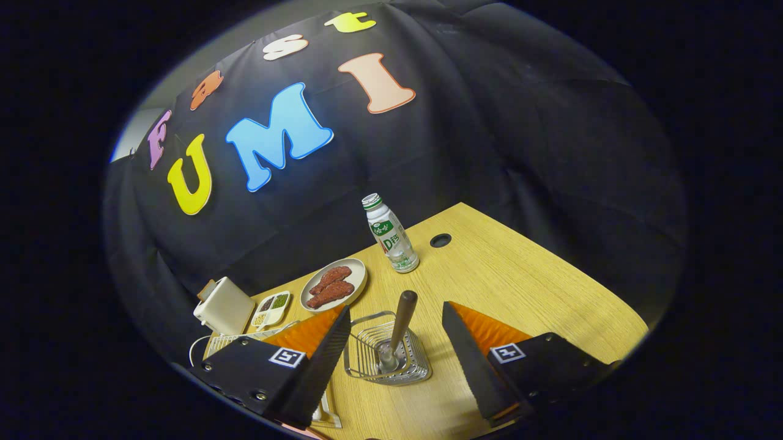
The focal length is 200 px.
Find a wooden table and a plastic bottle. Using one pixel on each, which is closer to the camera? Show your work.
Wooden table: pixel (520, 294), depth ≈ 25.0 cm
Plastic bottle: pixel (391, 234), depth ≈ 39.6 cm
Depths: 25.0 < 39.6
Closer: wooden table
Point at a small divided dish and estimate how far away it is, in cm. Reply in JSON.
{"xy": [271, 307], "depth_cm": 48.4}
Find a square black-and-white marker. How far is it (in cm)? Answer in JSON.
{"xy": [287, 357], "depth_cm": 5.9}
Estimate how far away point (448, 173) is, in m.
0.61
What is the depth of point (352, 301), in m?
0.40
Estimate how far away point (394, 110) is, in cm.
51.2
